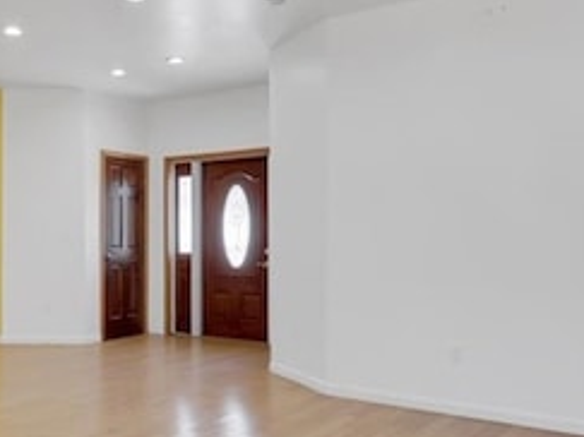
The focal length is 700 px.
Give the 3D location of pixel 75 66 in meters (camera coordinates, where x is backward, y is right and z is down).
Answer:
(-6.59, -2.14, -1.50)

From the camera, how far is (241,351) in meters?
7.33

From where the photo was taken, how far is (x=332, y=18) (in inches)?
215

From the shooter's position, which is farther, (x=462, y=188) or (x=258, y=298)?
(x=258, y=298)

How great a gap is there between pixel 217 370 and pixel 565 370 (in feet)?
9.22

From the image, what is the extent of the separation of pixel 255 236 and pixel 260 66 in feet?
6.51

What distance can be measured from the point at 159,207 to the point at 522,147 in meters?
4.72

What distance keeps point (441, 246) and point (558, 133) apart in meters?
0.99

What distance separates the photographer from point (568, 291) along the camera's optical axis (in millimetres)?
4702

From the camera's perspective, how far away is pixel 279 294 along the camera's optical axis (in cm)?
609

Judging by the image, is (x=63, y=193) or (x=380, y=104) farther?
(x=63, y=193)

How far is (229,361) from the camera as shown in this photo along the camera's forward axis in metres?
6.74

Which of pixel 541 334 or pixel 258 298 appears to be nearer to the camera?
pixel 541 334

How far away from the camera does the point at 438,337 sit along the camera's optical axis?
5.06m

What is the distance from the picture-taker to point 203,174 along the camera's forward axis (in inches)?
328

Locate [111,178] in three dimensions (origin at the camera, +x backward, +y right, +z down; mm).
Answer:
(-8013, -2159, -474)

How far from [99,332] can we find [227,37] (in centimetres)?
375

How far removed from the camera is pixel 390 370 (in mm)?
5203

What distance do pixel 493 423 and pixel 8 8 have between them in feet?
14.4

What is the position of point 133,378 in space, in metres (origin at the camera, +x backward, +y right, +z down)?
(-5.75, -1.37, 1.36)

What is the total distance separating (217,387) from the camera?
553cm
